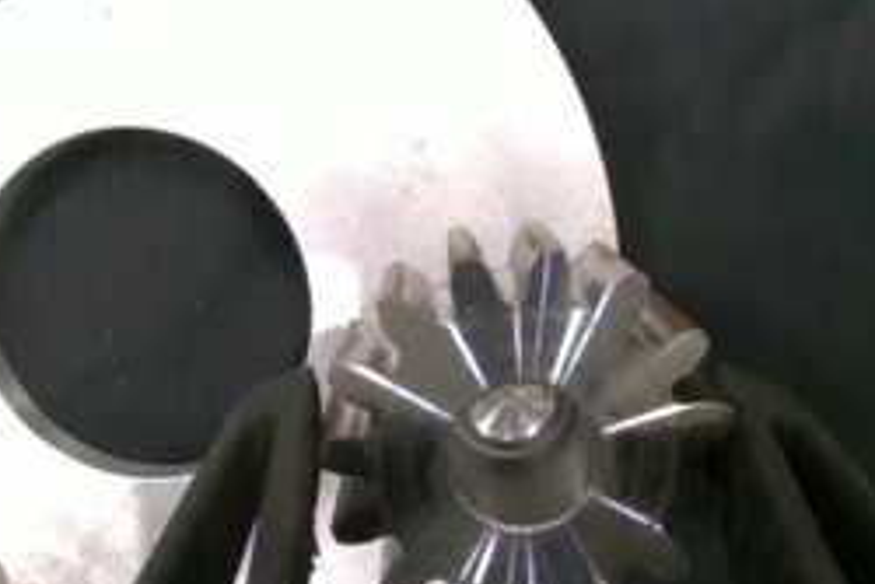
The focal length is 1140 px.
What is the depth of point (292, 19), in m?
0.152
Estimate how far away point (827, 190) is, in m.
0.160
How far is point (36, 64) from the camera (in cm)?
15.7
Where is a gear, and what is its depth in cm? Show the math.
Pixel: (512, 424)
Edge pixels: (330, 381), (672, 484)
Apparent size = sqrt((672 - 330)**2 + (484 - 381)**2) = 357 px
Actual size ~ 3.7 cm
Depth = focal length * actual size / apparent size = 1140 * 3.7 / 357 = 11.8 cm
